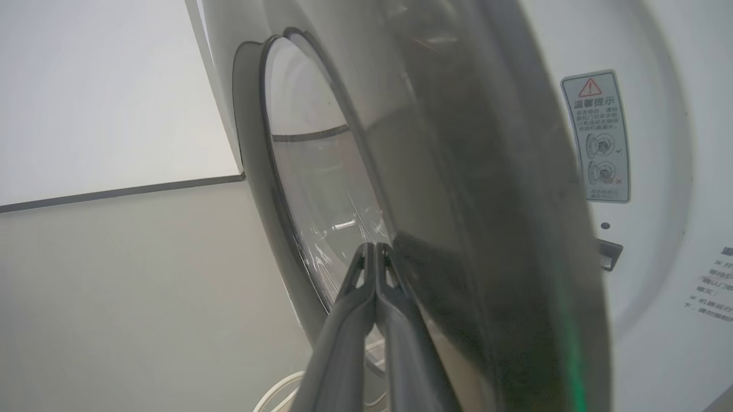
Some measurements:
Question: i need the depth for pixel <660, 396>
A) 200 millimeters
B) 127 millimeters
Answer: A

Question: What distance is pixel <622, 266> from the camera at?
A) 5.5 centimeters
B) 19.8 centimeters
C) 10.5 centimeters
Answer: B

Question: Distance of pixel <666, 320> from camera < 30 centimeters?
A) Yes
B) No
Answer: A

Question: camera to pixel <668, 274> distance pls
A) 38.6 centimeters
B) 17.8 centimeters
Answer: B

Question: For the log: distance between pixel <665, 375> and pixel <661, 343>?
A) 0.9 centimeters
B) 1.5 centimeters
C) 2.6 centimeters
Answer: C

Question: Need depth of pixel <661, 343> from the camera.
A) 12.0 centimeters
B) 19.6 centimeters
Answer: B

